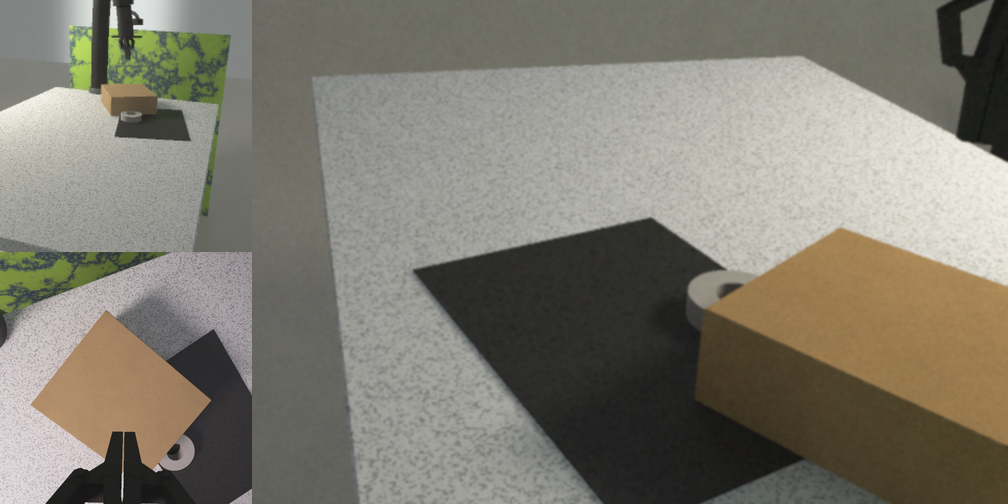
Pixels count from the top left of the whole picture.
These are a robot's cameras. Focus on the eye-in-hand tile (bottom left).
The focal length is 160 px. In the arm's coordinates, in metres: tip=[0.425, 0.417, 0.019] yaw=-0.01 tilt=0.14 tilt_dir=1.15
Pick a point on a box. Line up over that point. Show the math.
Box: pixel (120, 394)
Spot straight below the gripper: (119, 401)
Offset right in the image: about 0.001 m
Offset up in the image: about 0.011 m
Image right, in the arm's axes = (cos(yaw), sin(yaw)) = (cos(-0.01), sin(-0.01)) = (1.000, -0.010)
Image up, in the arm's axes = (-sin(yaw), cos(yaw)) = (0.010, 1.000)
Move = offset right * image right + offset up * image up = 0.001 * (1.000, -0.010) + 0.011 * (0.010, 1.000) = (0.001, 0.011) m
New position = tip + move = (0.425, 0.417) + (0.001, 0.011) = (0.426, 0.428) m
Length of the move = sqrt(0.001^2 + 0.011^2) = 0.011 m
Lined up already (within 0.02 m)? 0.011 < 0.02, so yes
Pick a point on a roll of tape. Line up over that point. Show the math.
Roll of tape: pixel (180, 456)
Spot straight below the gripper: (119, 401)
Offset right in the image: about 0.116 m
Offset up in the image: about -0.117 m
Image right, in the arm's axes = (cos(yaw), sin(yaw)) = (cos(-0.01), sin(-0.01)) = (1.000, -0.010)
Image up, in the arm's axes = (-sin(yaw), cos(yaw)) = (0.010, 1.000)
Move = offset right * image right + offset up * image up = 0.116 * (1.000, -0.010) + (-0.117) * (0.010, 1.000) = (0.115, -0.118) m
New position = tip + move = (0.425, 0.417) + (0.115, -0.118) = (0.540, 0.299) m
Length of the move = sqrt(0.115^2 + (-0.118)^2) = 0.165 m
Lined up already (within 0.02 m)? 0.165 >= 0.02, so no
